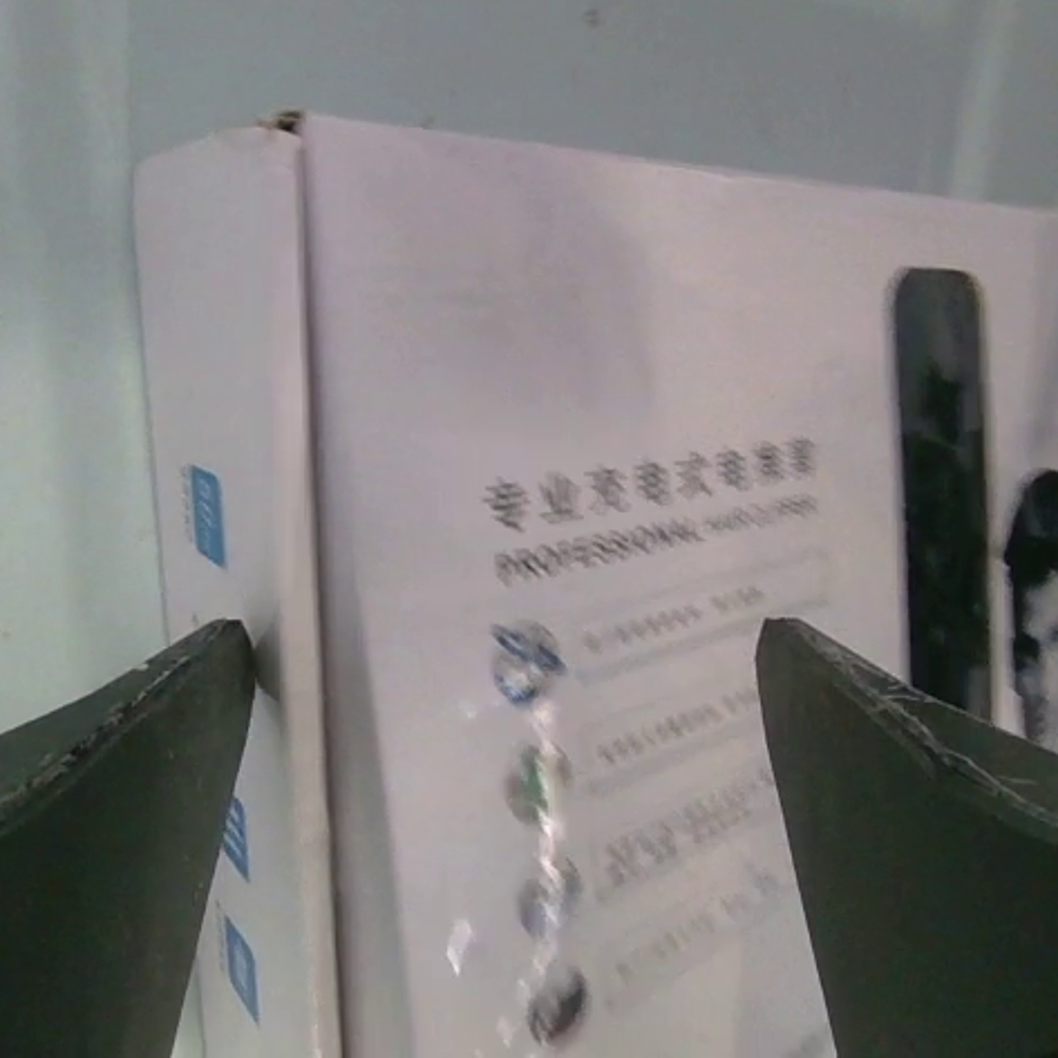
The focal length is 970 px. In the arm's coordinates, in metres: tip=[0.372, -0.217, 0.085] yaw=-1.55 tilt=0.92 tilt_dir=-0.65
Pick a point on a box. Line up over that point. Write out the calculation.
Box: at (593, 408)
Going straight down, the gripper lands at: (504, 643)
Gap right in the picture ~ 0.022 m
Gap up in the picture ~ 0.035 m
Picture right, in the arm's axes = (cos(yaw), sin(yaw)) = (cos(-1.55), sin(-1.55)) = (0.021, -1.000)
Picture up, in the arm's axes = (-sin(yaw), cos(yaw)) = (1.000, 0.021)
Move = gap right * picture right + gap up * picture up = 0.022 * (0.021, -1.000) + 0.035 * (1.000, 0.021) = (0.035, -0.021) m
Target = tip + move = (0.372, -0.217) + (0.035, -0.021) = (0.407, -0.238) m
Distance to move = sqrt(0.035**2 + (-0.021)**2) = 0.041 m
Lined up already (within 0.02 m)? 0.041 >= 0.02, so no
